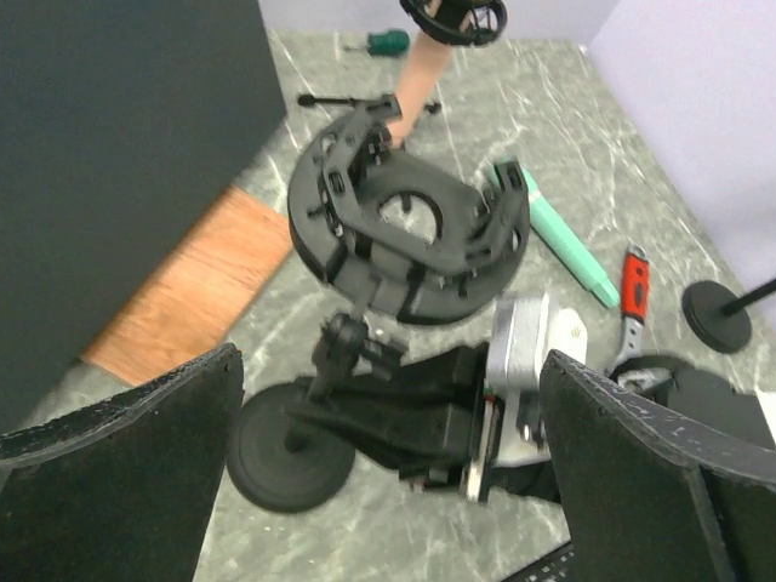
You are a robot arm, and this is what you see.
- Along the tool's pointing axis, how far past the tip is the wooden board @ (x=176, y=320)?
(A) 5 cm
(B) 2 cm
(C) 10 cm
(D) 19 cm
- D
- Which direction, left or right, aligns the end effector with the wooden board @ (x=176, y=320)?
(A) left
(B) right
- A
